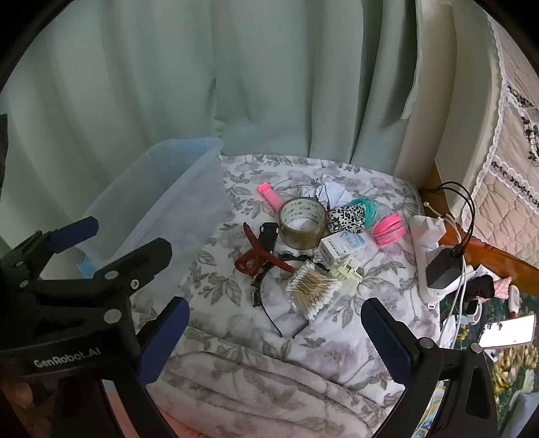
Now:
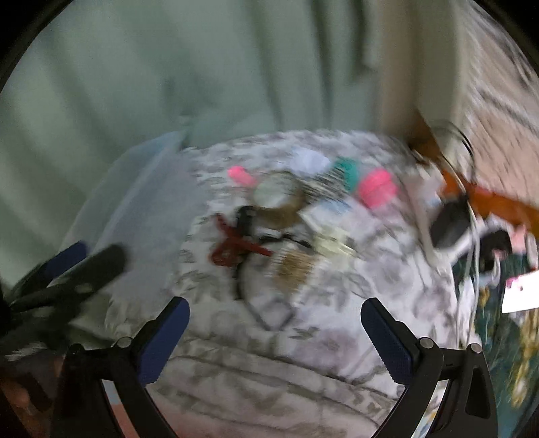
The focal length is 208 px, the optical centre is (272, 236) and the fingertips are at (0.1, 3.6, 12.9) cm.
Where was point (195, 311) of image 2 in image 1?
[212, 312]
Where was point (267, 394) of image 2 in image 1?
[283, 390]
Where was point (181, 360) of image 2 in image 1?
[200, 355]
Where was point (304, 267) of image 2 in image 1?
[320, 286]
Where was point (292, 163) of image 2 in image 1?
[318, 191]
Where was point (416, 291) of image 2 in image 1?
[408, 319]
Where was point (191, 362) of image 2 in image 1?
[211, 358]
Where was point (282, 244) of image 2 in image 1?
[303, 263]
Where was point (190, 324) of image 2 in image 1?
[206, 323]
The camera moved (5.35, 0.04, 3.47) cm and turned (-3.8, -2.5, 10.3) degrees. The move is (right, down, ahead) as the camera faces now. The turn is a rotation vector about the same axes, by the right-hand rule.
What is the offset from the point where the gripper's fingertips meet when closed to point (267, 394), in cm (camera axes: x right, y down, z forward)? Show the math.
Match in image 1: (283, 390)
Lens distortion: too large to triangulate
Estimated depth ~ 15.9 cm
Right of the camera ~ -0.5 cm
Down from the camera ~ 15.3 cm
From the fingertips = (right, down, depth) - fingertips = (-0.5, 15.3, 15.9) - (0.1, 3.6, 12.9) = (-0.6, 11.7, 3.0) cm
Would the fingertips close on that exact spot? no
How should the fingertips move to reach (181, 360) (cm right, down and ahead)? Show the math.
Match in image 1: (200, 355)
Lens distortion: too large to triangulate
Estimated depth ~ 19.5 cm
Right of the camera ~ -10.8 cm
Down from the camera ~ 14.5 cm
From the fingertips = (right, down, depth) - fingertips = (-10.8, 14.5, 19.5) - (0.1, 3.6, 12.9) = (-10.9, 10.9, 6.6) cm
Would the fingertips close on that exact spot? no
